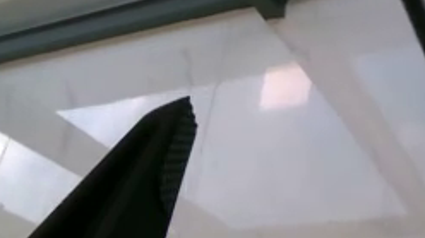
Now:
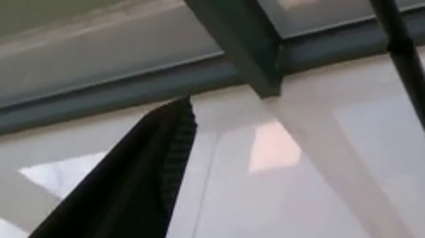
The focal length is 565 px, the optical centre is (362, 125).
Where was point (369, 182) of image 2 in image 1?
[368, 97]
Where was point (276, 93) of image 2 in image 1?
[281, 15]
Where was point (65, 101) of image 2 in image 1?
[78, 26]
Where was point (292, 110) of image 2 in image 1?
[295, 31]
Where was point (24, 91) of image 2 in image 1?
[38, 16]
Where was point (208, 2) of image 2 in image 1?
out of view
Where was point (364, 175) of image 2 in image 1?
[363, 91]
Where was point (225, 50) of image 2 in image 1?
out of view
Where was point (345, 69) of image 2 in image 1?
out of view
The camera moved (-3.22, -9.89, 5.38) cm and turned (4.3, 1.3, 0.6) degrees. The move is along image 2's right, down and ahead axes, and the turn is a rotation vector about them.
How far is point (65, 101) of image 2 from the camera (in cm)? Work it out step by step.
In image 1: (78, 26)
Lens distortion: small
Without the rotation = (78, 26) rotated by (-4.3, -1.3, -0.6) degrees = (64, 71)
Disparity in y = 71 - 101 = -30 px
Pixels from centre = 71 - 125 = -54 px
Depth = (focal length · move down - pixels from centre · move ahead) / disparity = (565 · (-9.89) - (-54) · 5.38) / (-30) = (-5587.85 - (-290.52)) / (-30) = -5297.33 / (-30) = 176.6 cm
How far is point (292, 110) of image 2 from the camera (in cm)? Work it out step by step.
In image 1: (295, 31)
Lens distortion: small
Without the rotation = (295, 31) rotated by (-4.3, -1.3, -0.6) degrees = (282, 75)
Disparity in y = 75 - 110 = -35 px
Pixels from centre = 75 - 125 = -50 px
Depth = (focal length · move down - pixels from centre · move ahead) / disparity = (565 · (-9.89) - (-50) · 5.38) / (-35) = (-5587.85 - (-269)) / (-35) = -5318.85 / (-35) = 152.0 cm
